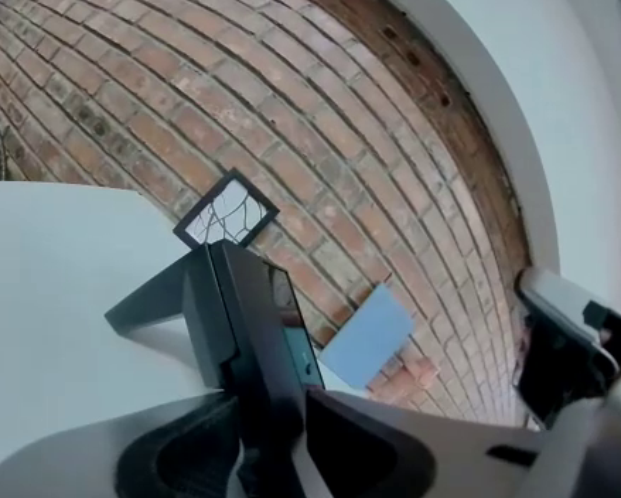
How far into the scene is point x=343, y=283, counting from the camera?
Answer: Depth: 0.441 m.
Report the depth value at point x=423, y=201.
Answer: It's about 0.457 m away.
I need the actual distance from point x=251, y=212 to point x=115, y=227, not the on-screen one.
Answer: It comes to 0.212 m.
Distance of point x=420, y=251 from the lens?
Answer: 0.474 m or so.
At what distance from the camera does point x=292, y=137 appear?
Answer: It's about 0.373 m away.
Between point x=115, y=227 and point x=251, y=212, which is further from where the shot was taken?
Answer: Point x=251, y=212 is the more distant one.
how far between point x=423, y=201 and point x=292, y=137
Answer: Around 0.304 m.
